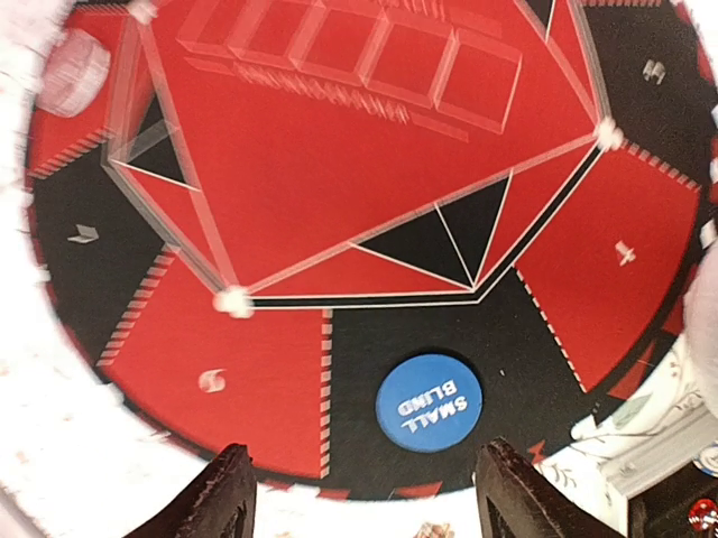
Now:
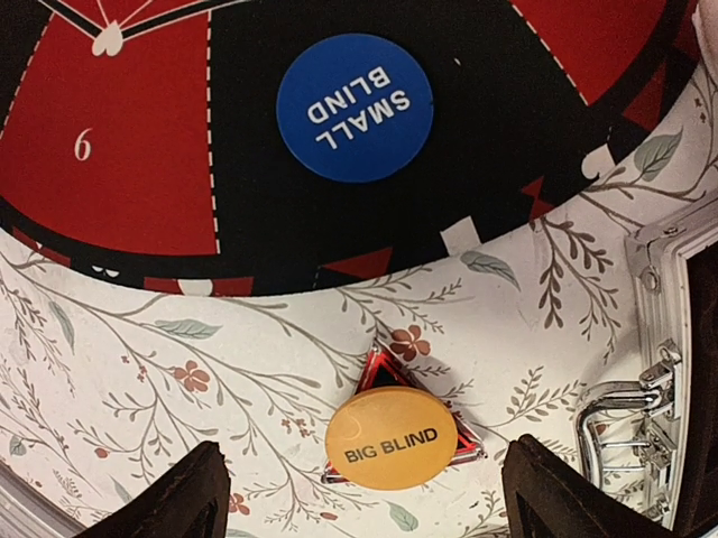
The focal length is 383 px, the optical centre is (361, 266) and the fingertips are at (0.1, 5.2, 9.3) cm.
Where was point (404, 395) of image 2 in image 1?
out of view
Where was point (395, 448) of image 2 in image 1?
out of view
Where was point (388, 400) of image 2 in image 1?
out of view
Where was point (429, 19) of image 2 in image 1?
[488, 346]
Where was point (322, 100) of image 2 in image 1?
[409, 400]
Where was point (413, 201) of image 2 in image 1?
[458, 458]
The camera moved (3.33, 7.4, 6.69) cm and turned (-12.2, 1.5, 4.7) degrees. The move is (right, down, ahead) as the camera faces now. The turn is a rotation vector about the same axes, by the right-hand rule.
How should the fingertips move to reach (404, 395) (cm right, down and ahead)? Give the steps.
In image 1: out of view, so can't triangulate
Depth: about 12.3 cm
Right of the camera: about 1.5 cm
Down from the camera: about 4.3 cm
Offset = (right, down, depth) - fingertips = (1.5, 4.3, 12.3) - (0.1, 5.2, 9.3) = (1.4, -0.9, 3.0) cm
If I closed now, would that point be between the fingertips? no
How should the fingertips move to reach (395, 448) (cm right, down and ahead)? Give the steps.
In image 1: out of view, so can't triangulate
Depth: about 12.8 cm
Right of the camera: about 1.2 cm
Down from the camera: about 6.6 cm
Offset = (right, down, depth) - fingertips = (1.2, 6.6, 12.8) - (0.1, 5.2, 9.3) = (1.1, 1.4, 3.5) cm
If I closed now, would that point be between the fingertips? no
